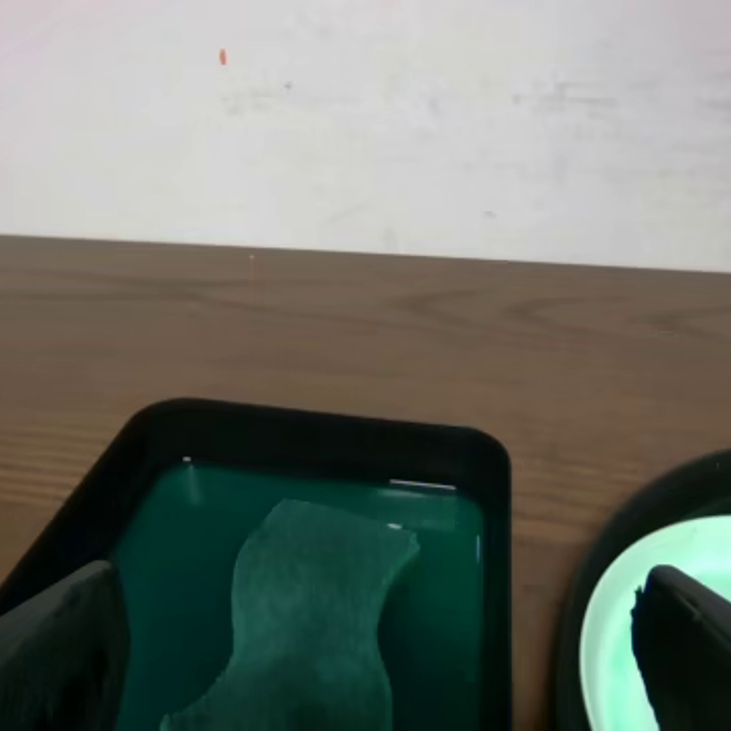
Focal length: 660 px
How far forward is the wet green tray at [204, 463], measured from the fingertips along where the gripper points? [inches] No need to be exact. 9 inches
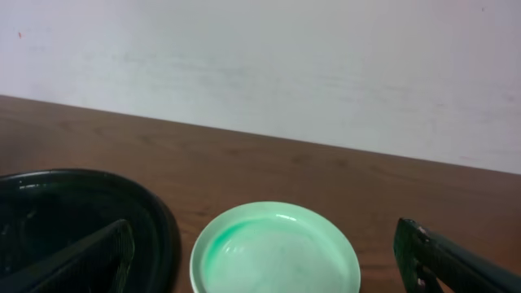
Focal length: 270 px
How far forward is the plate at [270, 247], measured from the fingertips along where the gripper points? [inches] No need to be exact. 7 inches
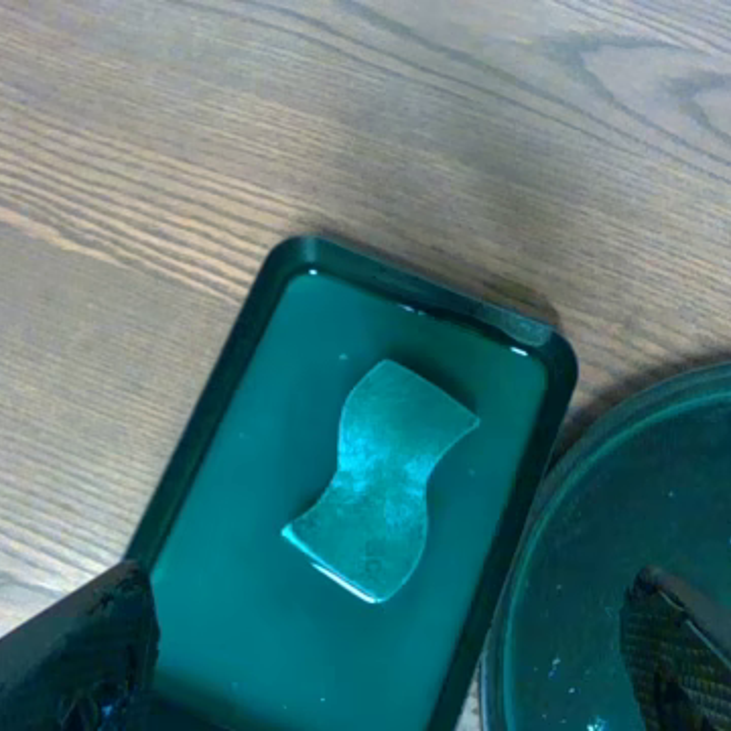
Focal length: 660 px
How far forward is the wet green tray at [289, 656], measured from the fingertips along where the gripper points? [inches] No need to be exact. 7 inches
